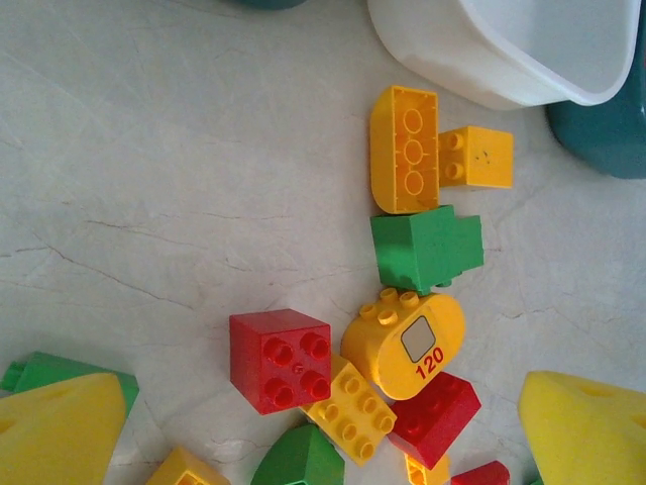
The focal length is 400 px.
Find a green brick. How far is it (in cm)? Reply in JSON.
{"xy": [427, 248], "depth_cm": 19.9}
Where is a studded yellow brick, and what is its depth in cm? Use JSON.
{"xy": [355, 416], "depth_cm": 19.4}
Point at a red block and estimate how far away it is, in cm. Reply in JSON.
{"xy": [281, 361], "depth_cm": 15.2}
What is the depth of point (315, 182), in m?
0.202
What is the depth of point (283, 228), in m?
0.194
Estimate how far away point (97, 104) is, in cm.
15.3
